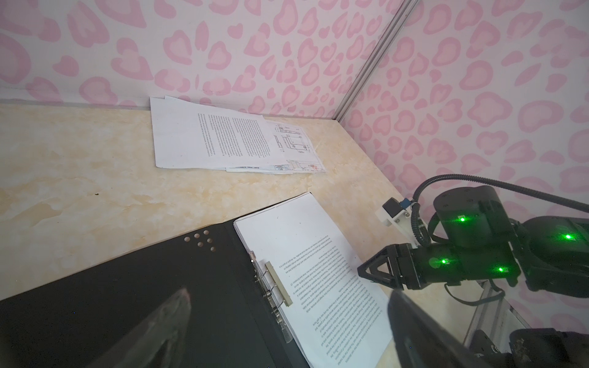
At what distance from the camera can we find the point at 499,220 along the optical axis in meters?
0.258

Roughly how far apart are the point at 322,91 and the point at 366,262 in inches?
23.44

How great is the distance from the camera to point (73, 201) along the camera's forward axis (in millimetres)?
295

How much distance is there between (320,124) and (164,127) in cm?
52.3

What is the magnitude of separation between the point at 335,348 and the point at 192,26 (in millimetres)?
615

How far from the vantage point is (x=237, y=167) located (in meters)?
0.465

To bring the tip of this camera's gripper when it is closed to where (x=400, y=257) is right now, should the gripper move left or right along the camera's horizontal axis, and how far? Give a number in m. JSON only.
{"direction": "right", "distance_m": 0.185}

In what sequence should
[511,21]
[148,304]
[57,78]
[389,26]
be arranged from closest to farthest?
[148,304] → [57,78] → [511,21] → [389,26]

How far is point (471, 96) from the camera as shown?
58.6cm

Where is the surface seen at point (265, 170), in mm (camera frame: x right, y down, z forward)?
(-53, -29, 497)

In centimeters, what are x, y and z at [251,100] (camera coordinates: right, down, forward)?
(-11.1, -23.8, 63.0)

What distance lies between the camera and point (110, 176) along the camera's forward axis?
1.109 ft

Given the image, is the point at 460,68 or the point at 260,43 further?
the point at 460,68

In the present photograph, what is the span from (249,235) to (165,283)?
0.457ft

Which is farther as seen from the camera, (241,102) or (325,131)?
(325,131)

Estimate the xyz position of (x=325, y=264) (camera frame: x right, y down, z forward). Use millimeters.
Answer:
(73, 146, 399)

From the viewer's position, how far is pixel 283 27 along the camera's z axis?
0.524 m

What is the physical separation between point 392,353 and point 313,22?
28.21 inches

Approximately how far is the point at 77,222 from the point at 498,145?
36.08 inches

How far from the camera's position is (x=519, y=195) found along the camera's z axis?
0.540 m

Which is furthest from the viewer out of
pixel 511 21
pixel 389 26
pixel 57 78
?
pixel 389 26

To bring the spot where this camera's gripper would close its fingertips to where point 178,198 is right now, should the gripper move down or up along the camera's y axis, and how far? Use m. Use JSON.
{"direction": "up", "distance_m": 0.026}

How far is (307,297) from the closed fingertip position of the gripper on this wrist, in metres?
0.283

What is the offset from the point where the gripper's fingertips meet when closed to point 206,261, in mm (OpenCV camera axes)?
(-122, 60, 221)

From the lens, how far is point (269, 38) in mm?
527

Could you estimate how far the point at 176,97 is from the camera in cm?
51.2

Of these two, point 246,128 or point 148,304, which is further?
point 246,128
